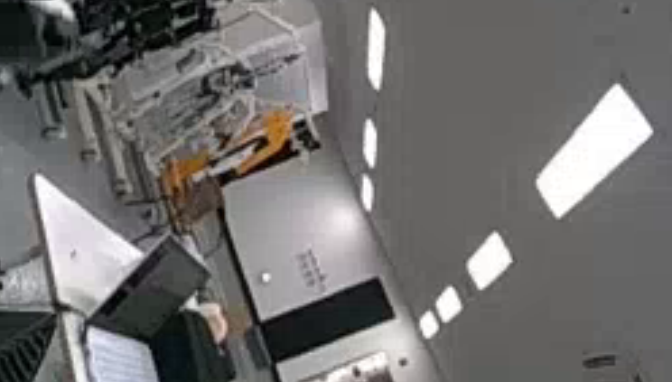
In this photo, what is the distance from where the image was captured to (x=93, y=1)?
295.7cm

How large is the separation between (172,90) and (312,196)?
12.823 ft

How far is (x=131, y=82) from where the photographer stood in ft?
16.77

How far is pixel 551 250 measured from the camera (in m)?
4.19

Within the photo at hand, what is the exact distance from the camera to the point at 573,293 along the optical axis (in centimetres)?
413.0

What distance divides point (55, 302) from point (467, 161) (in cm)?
429.5

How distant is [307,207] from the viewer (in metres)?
8.69

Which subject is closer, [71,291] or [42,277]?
[71,291]

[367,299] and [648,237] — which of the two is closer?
[648,237]

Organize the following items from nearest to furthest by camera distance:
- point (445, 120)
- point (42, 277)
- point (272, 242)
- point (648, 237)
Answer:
point (42, 277), point (648, 237), point (445, 120), point (272, 242)

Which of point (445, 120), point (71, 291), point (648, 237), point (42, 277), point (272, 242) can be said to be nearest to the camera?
point (71, 291)

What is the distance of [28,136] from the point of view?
305.1 centimetres

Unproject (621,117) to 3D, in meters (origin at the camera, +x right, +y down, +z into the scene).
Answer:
(1.241, -0.327, 2.723)

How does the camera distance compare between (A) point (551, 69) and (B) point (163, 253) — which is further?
(A) point (551, 69)

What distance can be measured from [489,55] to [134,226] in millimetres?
2869

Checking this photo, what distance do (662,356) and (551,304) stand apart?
1207 millimetres

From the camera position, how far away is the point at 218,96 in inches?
170.85

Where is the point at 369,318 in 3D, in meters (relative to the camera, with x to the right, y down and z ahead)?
(0.451, 1.837, 8.792)

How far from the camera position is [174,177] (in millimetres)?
6651

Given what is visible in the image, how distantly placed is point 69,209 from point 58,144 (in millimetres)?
2533

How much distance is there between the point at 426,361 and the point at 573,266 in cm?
530.8

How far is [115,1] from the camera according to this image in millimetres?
2968

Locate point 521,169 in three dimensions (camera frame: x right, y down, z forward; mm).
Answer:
(1216, -152, 4086)
